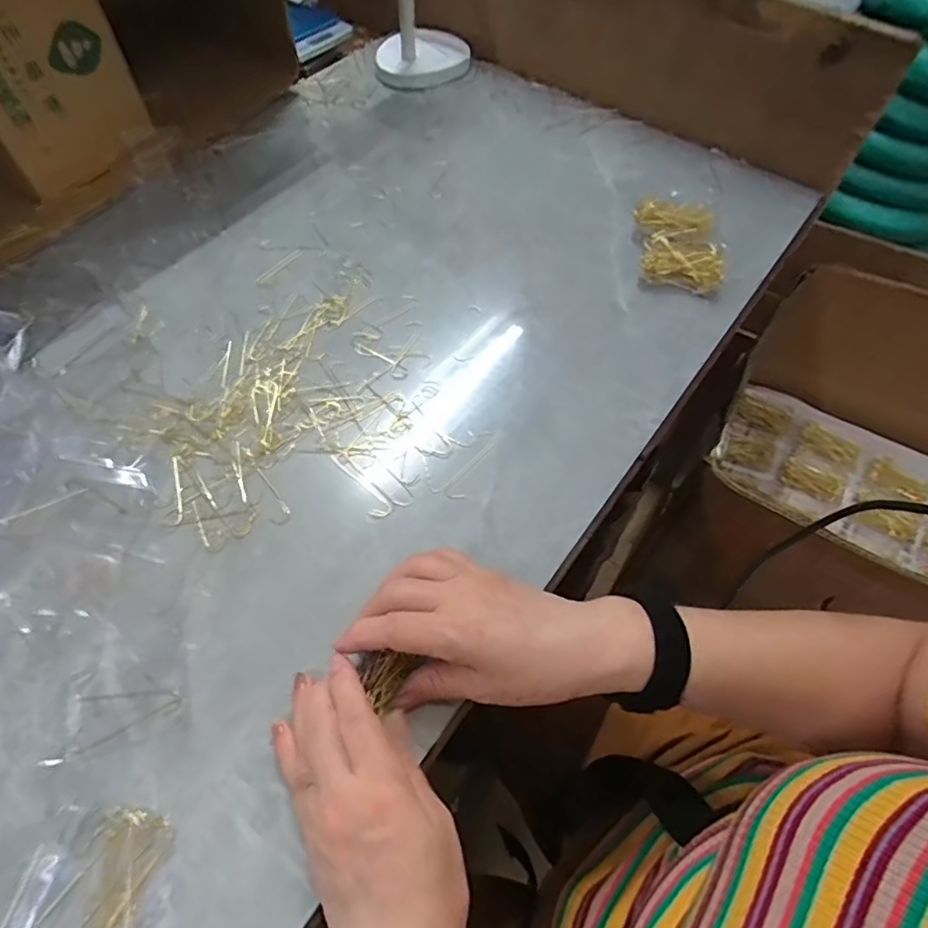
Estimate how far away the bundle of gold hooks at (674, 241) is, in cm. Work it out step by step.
Edge pixels: (697, 204), (697, 296)
Actual size ≈ 8.5 cm
Size in pixels = 296 − 204 = 92 px
Focal length ≈ 570 px
Distance from the camera = focal length × actual size / size in pixels = 570 × 8.5 / 92 = 52.7 cm
